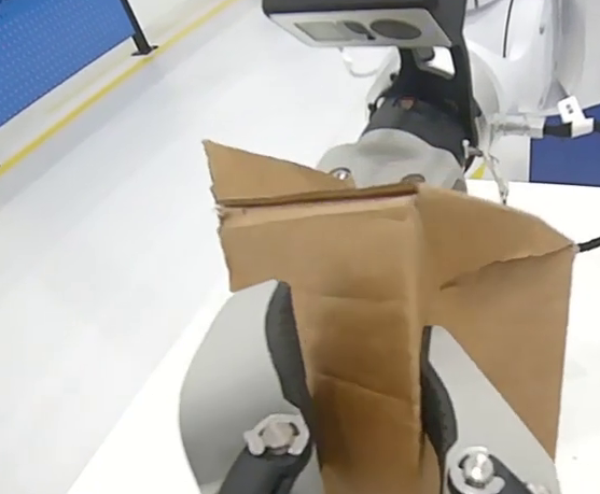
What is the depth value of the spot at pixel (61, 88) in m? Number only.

3.41

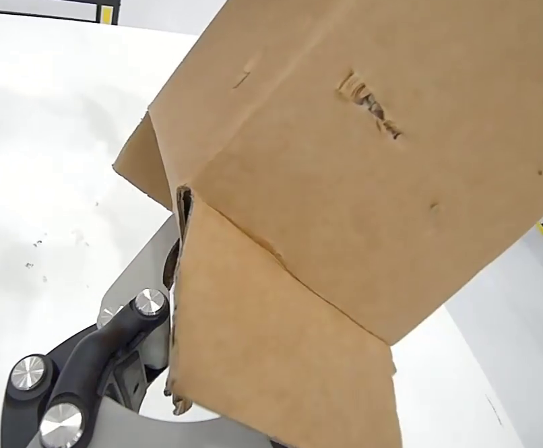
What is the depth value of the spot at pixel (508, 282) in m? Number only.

1.84

